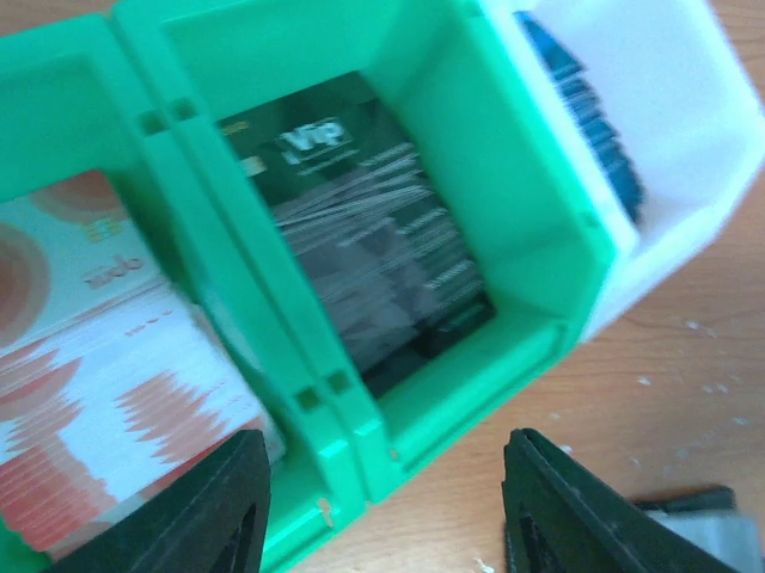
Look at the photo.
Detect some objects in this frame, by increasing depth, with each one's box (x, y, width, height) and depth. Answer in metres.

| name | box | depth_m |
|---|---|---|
| green plastic bin | [0, 16, 366, 557] | 0.145 |
| green plastic bin | [114, 0, 502, 501] | 0.195 |
| black and gray object | [220, 73, 274, 323] | 0.212 |
| white plastic bin | [509, 0, 256, 339] | 0.233 |
| black and gray object | [516, 12, 128, 211] | 0.249 |
| black and gray object | [635, 487, 130, 86] | 0.254 |

